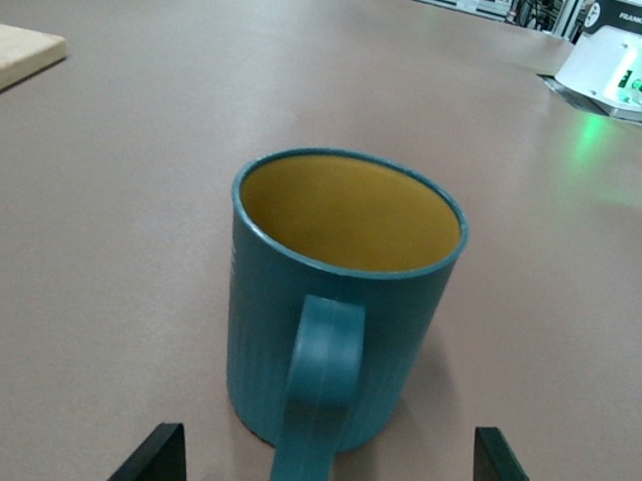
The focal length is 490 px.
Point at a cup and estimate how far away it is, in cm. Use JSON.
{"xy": [348, 244], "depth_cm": 21.9}
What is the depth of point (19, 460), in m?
0.167
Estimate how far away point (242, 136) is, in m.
0.416
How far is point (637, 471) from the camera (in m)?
0.216
